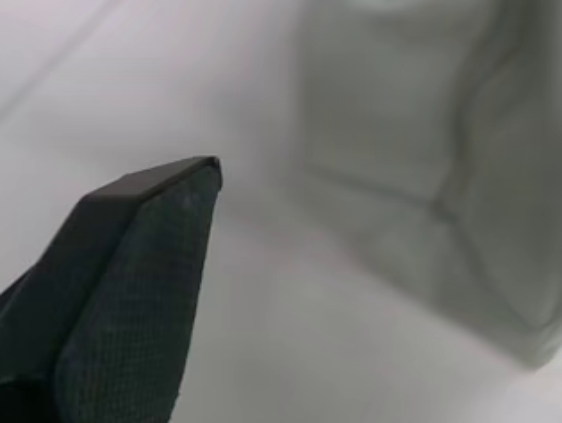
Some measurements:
* **depth at point (179, 222):** 3.6 inches
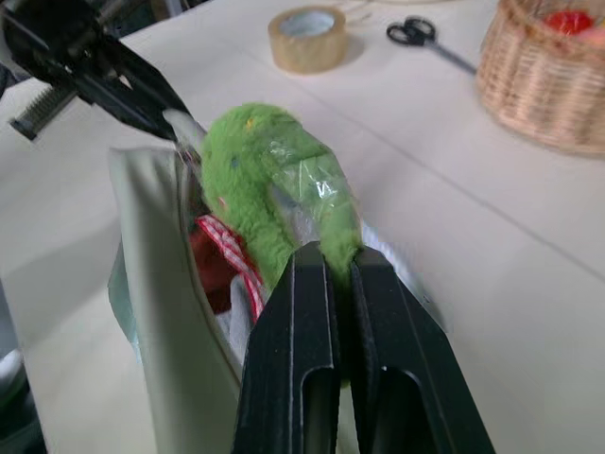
* **depth at point (219, 130):** 4.3 inches
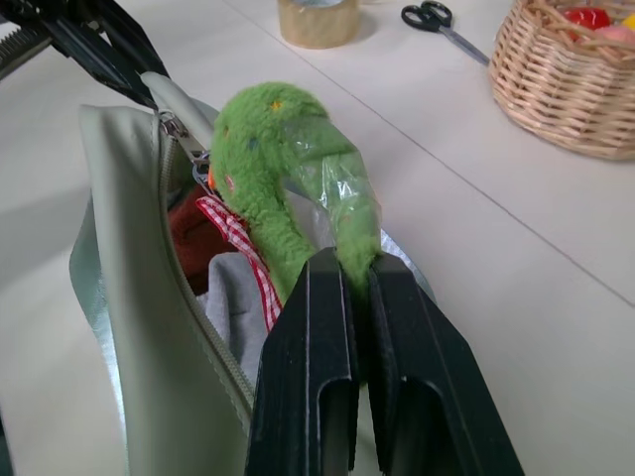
* **depth at point (533, 60):** 13.2 inches
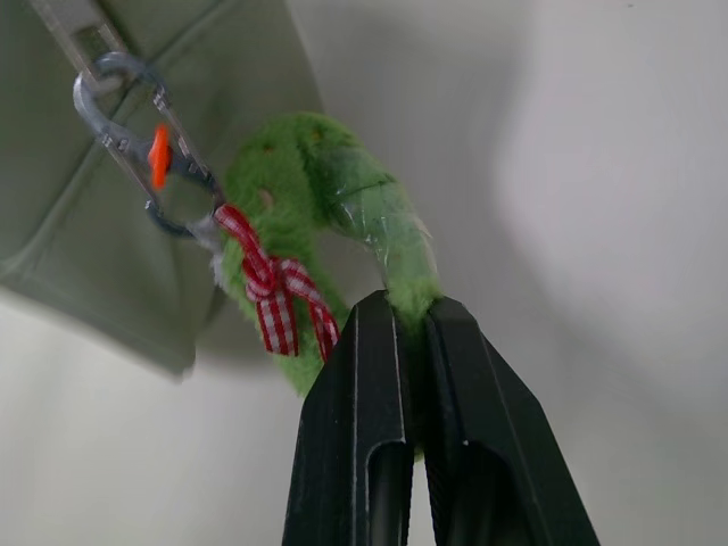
* **depth at point (433, 397):** 2.7 inches
